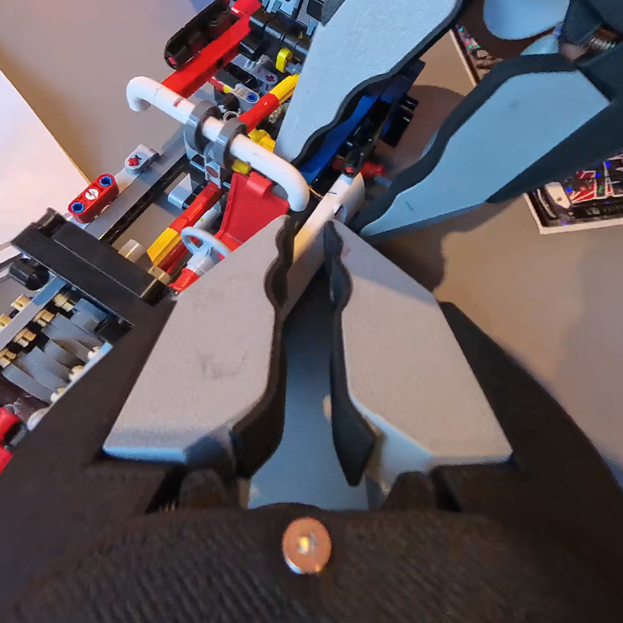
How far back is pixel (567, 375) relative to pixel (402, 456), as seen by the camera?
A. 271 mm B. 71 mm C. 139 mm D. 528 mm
C
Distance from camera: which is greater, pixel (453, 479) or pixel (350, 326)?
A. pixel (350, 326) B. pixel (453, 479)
A
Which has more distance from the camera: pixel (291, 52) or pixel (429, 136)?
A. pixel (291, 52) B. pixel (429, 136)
B
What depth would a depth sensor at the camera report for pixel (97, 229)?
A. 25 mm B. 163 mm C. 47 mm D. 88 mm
B
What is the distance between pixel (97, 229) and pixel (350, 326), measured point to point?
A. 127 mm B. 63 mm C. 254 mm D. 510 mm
A
